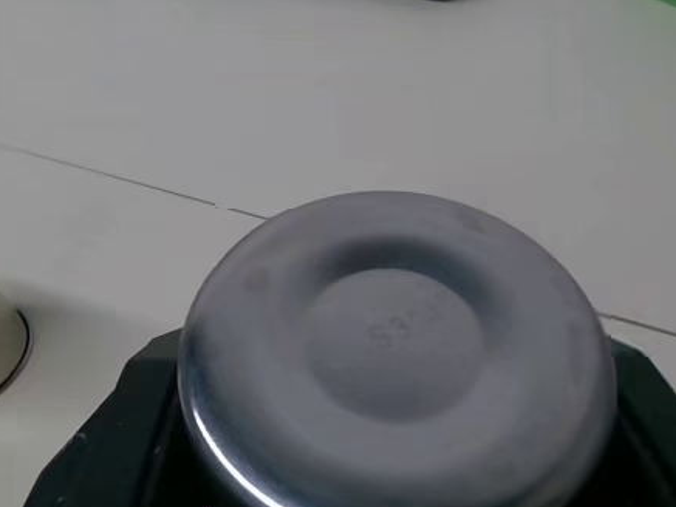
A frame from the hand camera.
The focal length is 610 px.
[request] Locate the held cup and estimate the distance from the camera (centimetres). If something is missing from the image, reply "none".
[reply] column 392, row 331, 6.6 cm
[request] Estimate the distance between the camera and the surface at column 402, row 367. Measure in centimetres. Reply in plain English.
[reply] About 6.3 cm from the camera.
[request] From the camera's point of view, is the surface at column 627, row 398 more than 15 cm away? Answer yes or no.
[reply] No
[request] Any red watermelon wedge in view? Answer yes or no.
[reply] No
